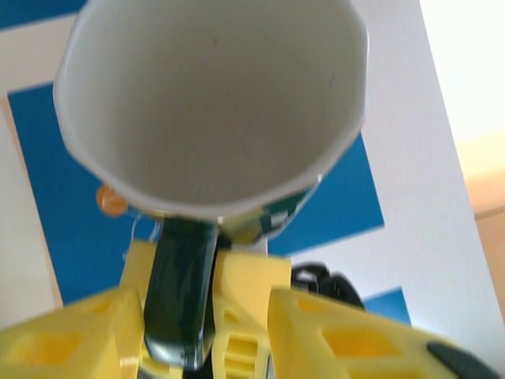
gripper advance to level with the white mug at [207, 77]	3.1 inches
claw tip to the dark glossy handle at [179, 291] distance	0.4 inches
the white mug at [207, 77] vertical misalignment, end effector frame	Up: 1.5 inches
